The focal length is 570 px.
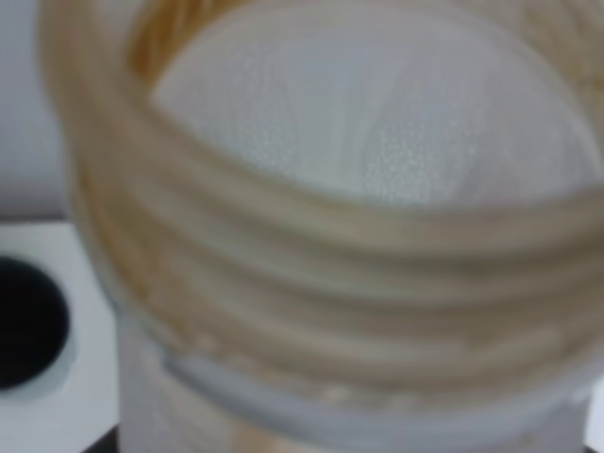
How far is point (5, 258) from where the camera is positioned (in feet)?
1.189

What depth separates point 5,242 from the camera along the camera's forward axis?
36.6 cm

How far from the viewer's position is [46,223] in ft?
1.240

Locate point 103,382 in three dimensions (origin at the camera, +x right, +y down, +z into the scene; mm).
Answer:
(-122, 94, 352)

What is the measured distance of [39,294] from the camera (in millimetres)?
361

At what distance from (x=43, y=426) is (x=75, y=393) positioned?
0.079 ft

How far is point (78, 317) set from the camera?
36.2 centimetres

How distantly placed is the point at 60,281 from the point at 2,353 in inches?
2.08

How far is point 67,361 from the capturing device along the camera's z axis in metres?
0.351

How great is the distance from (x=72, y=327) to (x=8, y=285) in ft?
0.152

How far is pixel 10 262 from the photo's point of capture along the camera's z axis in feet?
1.190

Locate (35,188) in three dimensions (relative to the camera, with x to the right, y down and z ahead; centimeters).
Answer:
(-17.7, -2.6, 38.3)

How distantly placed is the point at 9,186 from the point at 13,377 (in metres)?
0.123

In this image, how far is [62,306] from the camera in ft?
1.189

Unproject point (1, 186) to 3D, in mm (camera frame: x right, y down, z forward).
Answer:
(-196, -26, 376)

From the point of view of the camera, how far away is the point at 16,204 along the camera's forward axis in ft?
1.233
